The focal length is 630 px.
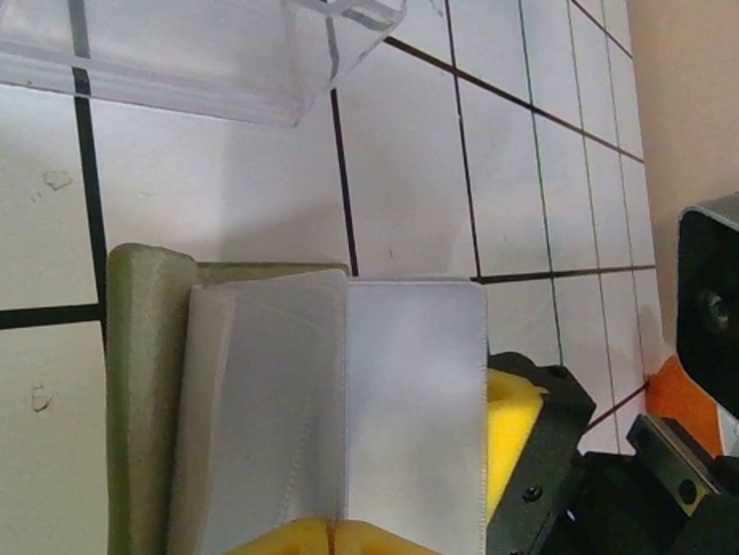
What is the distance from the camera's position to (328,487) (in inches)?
3.78

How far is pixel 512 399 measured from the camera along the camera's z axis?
168 millimetres

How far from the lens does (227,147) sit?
0.180 m

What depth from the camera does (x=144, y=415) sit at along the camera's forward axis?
139mm

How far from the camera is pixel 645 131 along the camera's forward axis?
2.234 ft

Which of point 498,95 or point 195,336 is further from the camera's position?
point 498,95

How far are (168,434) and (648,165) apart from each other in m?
0.649

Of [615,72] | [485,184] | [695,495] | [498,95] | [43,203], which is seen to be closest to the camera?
[43,203]

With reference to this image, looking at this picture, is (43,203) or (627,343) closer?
(43,203)

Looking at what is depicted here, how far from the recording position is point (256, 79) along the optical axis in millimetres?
190

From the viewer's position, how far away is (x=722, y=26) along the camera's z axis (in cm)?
65.2

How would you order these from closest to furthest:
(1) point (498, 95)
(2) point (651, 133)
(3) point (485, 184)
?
(3) point (485, 184) → (1) point (498, 95) → (2) point (651, 133)

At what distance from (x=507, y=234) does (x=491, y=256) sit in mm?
25

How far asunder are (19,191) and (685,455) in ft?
0.553

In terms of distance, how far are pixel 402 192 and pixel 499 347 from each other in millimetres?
104

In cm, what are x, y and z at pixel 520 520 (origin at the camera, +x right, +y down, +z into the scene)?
(4.4, 7.1, 18.4)

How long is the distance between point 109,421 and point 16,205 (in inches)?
2.02

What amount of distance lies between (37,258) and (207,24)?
0.086 meters

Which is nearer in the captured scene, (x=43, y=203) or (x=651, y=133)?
(x=43, y=203)

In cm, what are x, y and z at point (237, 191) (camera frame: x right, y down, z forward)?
(-3.8, -2.5, 18.1)

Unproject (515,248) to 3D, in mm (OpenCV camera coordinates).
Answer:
(78, -15, 348)

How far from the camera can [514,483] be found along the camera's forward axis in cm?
17.7

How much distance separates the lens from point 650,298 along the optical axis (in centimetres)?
59.7
